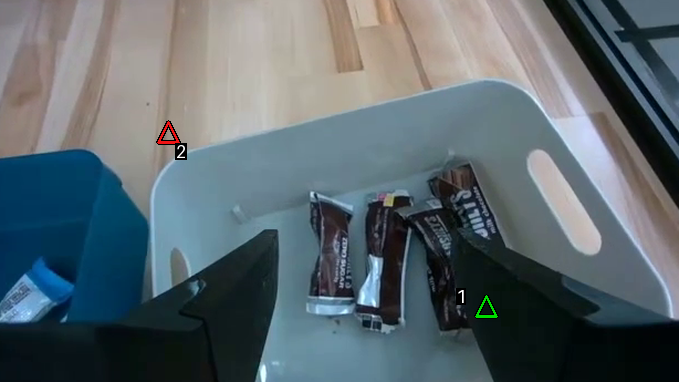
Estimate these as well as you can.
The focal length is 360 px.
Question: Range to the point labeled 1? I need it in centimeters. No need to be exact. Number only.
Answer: 9

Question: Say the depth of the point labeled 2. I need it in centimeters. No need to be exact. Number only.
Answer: 28

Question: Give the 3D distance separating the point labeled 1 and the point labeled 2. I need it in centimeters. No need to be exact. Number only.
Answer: 26

